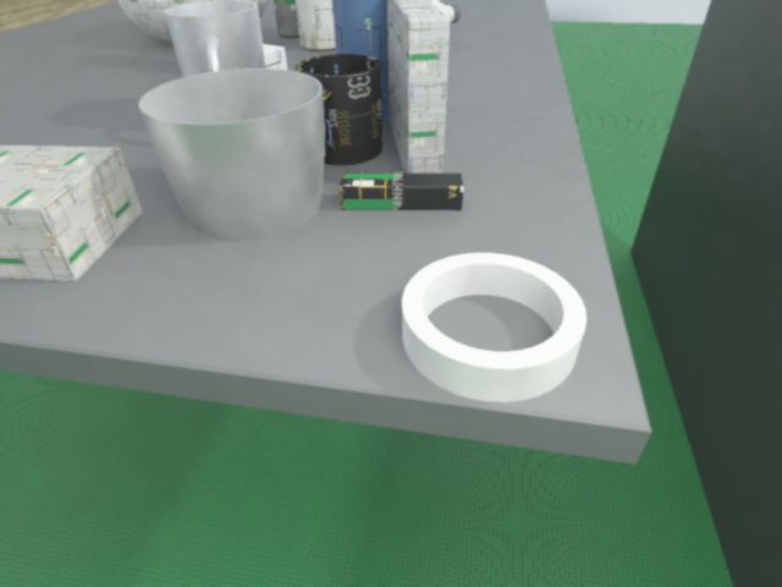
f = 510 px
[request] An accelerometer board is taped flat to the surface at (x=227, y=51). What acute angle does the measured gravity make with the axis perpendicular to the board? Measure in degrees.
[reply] 88 degrees
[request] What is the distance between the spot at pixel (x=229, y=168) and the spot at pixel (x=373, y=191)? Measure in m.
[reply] 0.113 m
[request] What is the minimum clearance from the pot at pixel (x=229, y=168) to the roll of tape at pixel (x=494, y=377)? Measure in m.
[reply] 0.124 m
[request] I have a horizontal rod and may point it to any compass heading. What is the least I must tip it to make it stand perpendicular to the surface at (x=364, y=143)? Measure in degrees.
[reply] 2 degrees
